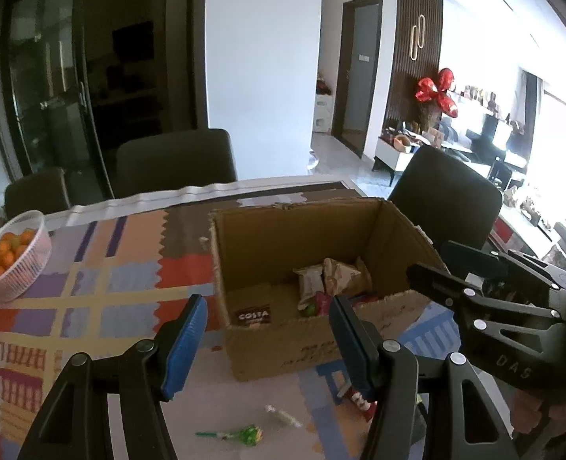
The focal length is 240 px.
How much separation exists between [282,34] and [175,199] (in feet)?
3.460

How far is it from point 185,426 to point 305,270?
268mm

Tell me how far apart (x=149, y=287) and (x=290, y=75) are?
4.053 ft

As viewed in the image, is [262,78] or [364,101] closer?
[262,78]

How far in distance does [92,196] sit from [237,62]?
1.327m

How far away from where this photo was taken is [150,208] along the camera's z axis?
0.514 metres

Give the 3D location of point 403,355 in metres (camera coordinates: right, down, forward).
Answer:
(0.042, 0.042, 0.067)

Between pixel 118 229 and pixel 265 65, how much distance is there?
1081 millimetres

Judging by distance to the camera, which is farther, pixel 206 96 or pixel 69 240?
pixel 206 96

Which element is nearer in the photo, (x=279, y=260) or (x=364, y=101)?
(x=279, y=260)

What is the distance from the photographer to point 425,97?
1943 millimetres

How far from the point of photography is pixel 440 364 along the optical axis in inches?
2.55

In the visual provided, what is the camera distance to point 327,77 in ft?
10.374

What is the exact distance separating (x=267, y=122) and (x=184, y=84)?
1.778 ft

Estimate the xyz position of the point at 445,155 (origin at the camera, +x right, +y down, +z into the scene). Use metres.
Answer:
(0.550, -0.251, 0.656)

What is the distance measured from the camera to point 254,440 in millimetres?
182

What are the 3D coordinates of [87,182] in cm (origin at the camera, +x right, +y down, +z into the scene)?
(-134.2, -34.4, 125.1)

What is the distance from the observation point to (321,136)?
3366mm

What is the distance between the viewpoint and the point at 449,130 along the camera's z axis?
8.442ft

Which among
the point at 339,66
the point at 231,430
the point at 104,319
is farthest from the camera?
the point at 339,66

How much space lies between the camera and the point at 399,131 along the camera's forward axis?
2.135 metres

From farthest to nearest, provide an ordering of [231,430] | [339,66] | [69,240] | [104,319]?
1. [339,66]
2. [69,240]
3. [104,319]
4. [231,430]

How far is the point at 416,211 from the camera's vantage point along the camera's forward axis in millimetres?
743
